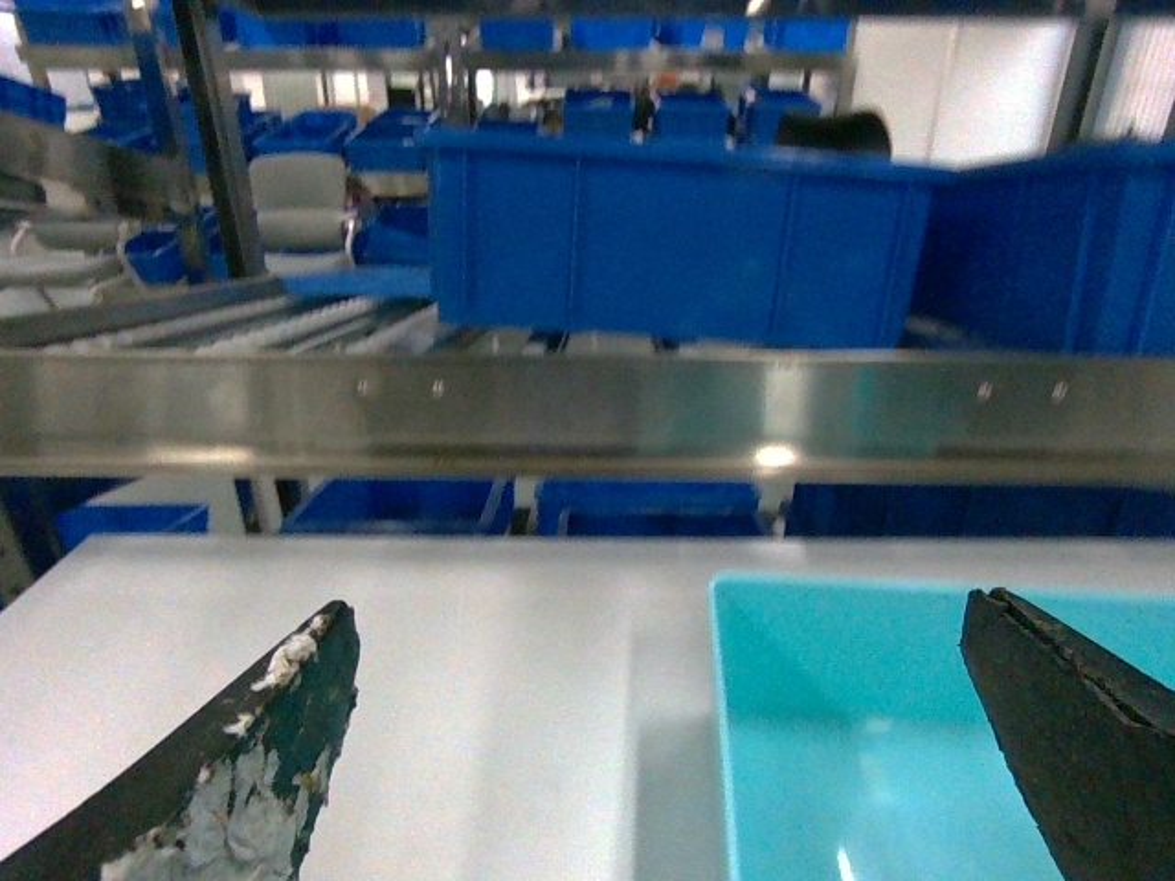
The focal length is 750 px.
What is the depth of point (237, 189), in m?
1.259
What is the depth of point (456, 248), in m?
0.681
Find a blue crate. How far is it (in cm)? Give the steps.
Location: (801, 261)
Edge pixels: (432, 223), (917, 256)
Span in pixels = sqrt((917 - 432)^2 + (256 - 223)^2) = 486 px
Physical span: about 43.9 cm
Depth = focal length * physical span / span in pixels = 750 * 43.9 / 486 = 67.7 cm
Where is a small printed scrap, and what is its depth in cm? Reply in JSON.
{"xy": [223, 802], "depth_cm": 7.0}
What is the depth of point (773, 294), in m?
0.687
